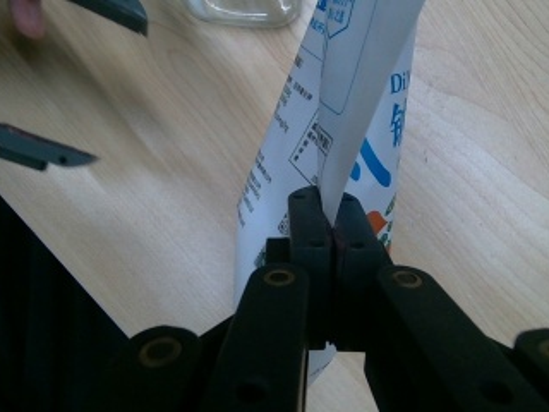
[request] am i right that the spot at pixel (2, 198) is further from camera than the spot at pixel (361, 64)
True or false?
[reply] true
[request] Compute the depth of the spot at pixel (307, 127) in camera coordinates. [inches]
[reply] approximately 5.0 inches
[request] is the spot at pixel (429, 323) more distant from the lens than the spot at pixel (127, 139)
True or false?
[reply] false
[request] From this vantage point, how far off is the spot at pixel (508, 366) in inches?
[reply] approximately 2.0 inches
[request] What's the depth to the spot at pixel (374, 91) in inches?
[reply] approximately 3.2 inches
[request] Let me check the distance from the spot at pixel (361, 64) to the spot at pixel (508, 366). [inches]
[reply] approximately 2.6 inches
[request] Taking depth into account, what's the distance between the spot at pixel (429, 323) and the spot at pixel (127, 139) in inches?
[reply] approximately 8.5 inches
